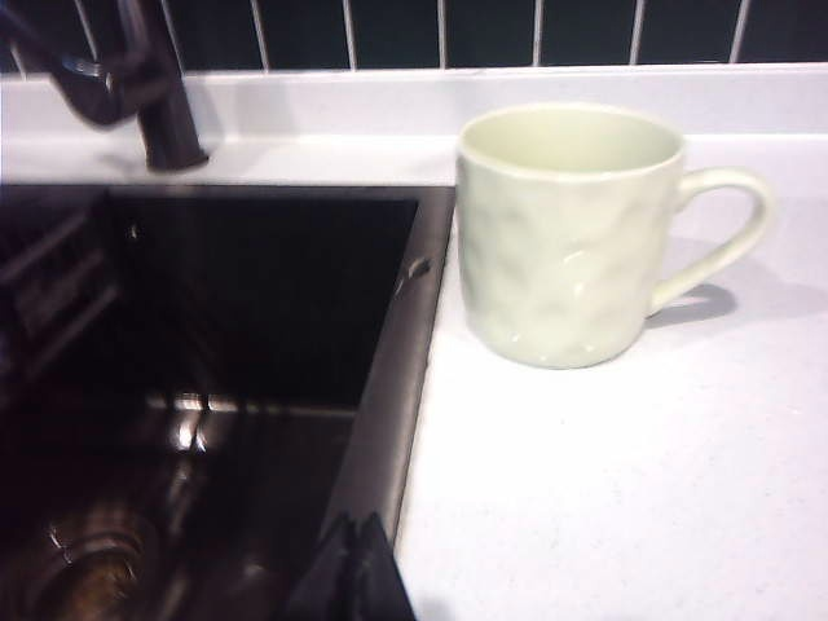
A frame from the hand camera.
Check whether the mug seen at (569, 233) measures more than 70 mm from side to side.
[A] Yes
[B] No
[A]
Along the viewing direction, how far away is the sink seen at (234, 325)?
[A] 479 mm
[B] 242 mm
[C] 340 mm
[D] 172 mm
[A]
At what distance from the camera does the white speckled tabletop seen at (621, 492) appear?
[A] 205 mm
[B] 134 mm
[A]
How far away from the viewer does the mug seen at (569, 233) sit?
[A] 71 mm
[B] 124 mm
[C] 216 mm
[C]
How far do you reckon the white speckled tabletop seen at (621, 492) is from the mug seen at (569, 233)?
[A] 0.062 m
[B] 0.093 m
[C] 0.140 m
[B]
